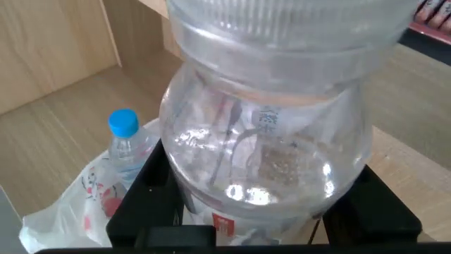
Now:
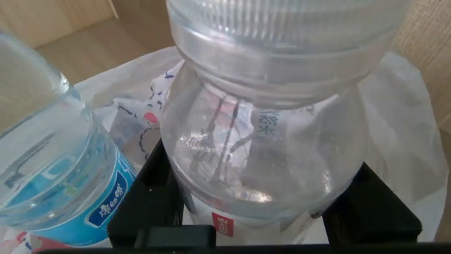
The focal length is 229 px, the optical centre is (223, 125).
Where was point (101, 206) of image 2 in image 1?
hidden
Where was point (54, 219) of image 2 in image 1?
hidden
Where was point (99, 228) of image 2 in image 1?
hidden
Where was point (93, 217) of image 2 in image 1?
hidden
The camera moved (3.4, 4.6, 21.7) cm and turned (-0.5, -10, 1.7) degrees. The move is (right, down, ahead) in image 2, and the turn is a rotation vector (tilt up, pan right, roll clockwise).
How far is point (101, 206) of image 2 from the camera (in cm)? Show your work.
In image 1: hidden, so can't triangulate
Depth by eye ≈ 12.5 cm
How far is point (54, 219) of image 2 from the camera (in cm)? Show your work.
In image 1: hidden, so can't triangulate
Depth by eye ≈ 10.6 cm
